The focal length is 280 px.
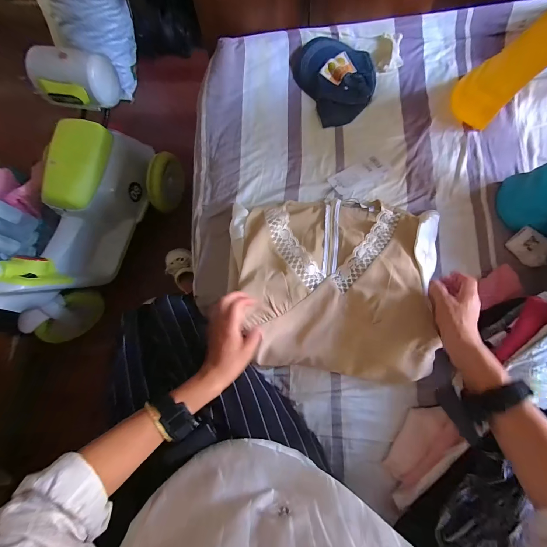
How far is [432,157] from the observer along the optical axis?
23.58 inches

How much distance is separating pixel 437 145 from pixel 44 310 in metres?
1.121

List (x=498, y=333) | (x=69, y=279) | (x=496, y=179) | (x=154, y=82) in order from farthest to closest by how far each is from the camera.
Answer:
(x=154, y=82)
(x=69, y=279)
(x=496, y=179)
(x=498, y=333)

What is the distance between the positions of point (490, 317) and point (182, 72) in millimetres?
1648

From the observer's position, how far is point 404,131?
615 mm

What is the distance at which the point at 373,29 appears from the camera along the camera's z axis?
26.54 inches

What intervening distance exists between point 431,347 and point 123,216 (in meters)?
0.958

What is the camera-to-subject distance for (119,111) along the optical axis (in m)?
1.331

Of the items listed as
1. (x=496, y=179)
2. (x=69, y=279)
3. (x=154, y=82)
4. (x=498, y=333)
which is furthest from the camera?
(x=154, y=82)

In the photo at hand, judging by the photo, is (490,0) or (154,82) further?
(154,82)

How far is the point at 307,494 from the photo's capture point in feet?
0.995

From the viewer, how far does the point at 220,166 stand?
1.980 feet

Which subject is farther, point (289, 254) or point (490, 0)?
point (490, 0)

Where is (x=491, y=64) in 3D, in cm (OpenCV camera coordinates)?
(45.0, -43.2, 57.2)

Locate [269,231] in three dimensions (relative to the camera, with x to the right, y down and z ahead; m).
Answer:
(-0.008, -0.082, 0.537)

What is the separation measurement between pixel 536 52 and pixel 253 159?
54.4 centimetres

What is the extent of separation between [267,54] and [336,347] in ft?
2.251

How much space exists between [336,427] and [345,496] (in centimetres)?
20.4

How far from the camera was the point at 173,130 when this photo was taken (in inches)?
59.30

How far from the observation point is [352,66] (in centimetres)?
63.7

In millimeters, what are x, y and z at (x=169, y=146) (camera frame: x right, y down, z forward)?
(-572, -699, 1529)

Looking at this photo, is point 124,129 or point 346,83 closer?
point 346,83

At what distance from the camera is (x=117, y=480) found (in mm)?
333
